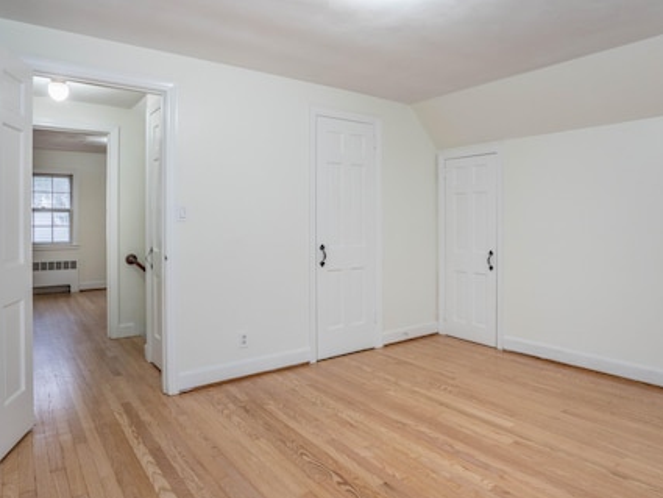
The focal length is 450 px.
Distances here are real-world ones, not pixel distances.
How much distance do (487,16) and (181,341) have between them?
313 centimetres

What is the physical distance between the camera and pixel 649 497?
212 cm

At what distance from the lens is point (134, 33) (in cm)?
309

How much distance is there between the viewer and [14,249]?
282cm

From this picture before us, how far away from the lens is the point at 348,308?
4.54 meters

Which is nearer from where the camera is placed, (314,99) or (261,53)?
(261,53)

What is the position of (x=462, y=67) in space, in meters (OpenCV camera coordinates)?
(1.08, -1.49, 3.56)

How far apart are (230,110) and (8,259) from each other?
184 centimetres

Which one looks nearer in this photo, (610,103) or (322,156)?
(610,103)

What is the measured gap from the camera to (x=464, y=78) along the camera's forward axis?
12.7 ft

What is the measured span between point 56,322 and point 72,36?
14.2ft

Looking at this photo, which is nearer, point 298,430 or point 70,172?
point 298,430

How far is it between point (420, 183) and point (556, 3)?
2.76m

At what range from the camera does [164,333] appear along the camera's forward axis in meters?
3.64

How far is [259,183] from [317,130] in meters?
0.78

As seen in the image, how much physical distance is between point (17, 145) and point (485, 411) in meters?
3.39

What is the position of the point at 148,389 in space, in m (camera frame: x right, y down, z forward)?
(-1.40, 1.07, 3.77)

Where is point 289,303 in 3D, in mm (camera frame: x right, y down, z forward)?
(-359, 475, 4159)

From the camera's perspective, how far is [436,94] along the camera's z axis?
14.5 feet

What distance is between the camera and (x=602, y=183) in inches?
147

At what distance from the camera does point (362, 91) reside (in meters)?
4.37

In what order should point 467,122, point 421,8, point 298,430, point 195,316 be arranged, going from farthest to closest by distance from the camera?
point 467,122, point 195,316, point 298,430, point 421,8

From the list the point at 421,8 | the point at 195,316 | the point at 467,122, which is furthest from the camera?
the point at 467,122
